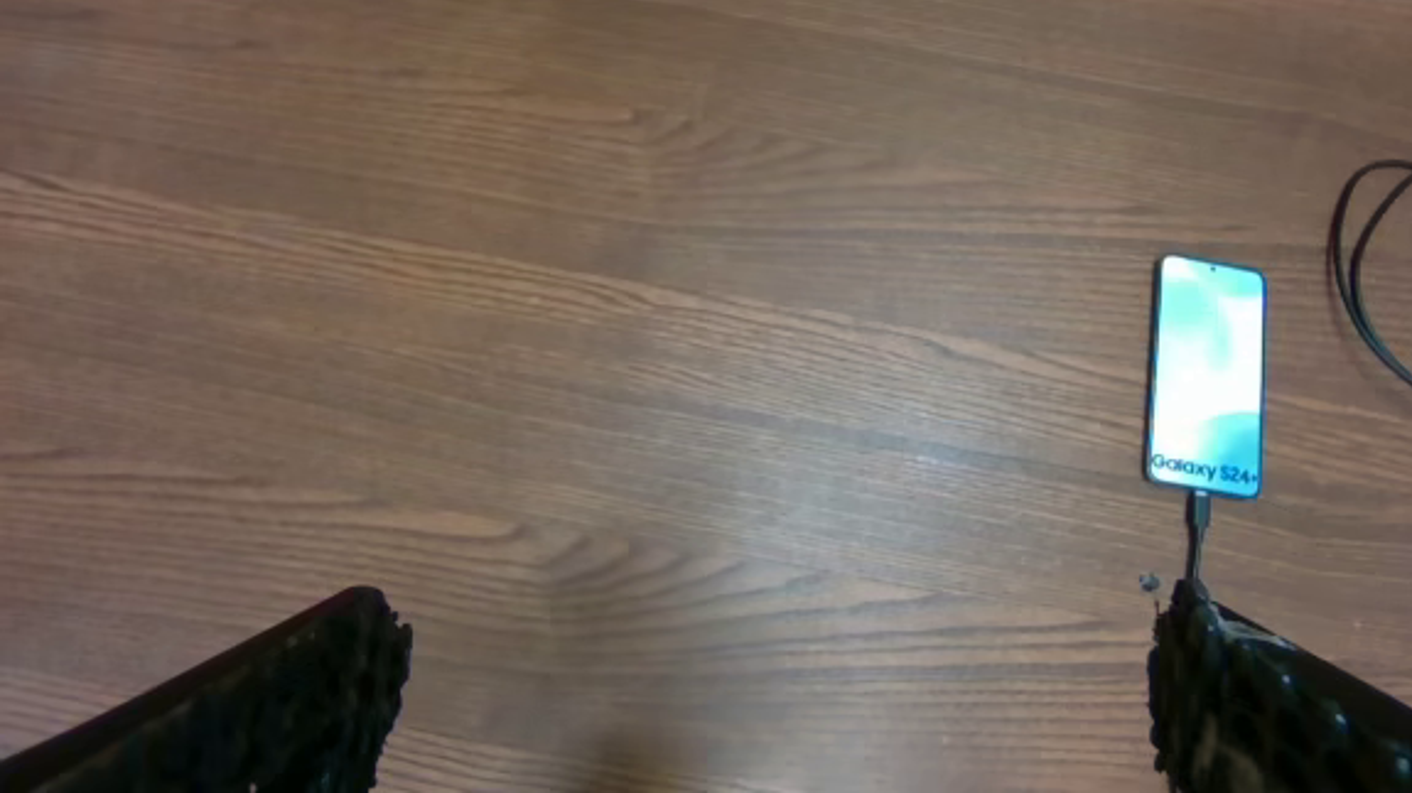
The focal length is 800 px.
How much jaw opening does the phone at 1209,305 require in centimetres? Format: JSON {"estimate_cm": 8}
What is the maximum extent of the phone at 1209,305 in centimetres? Format: JSON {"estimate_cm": 16}
What is the distance between the camera and the phone at 1209,305 in centimetres? Format: JSON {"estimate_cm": 54}
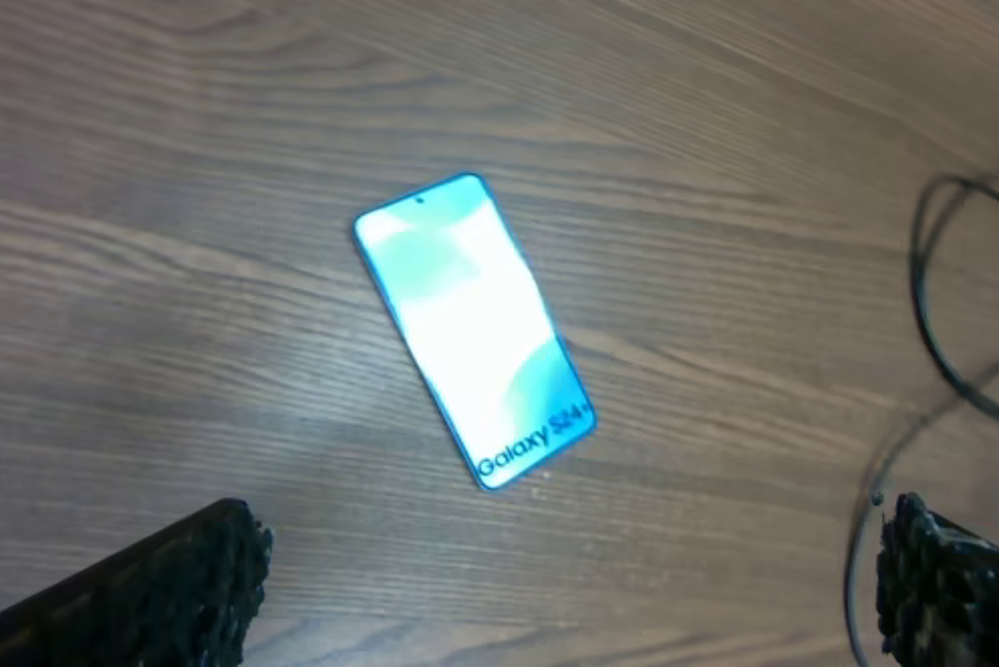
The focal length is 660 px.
What is the distance between the camera and the phone at 438,242 in centimetres? Format: JSON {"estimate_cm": 34}
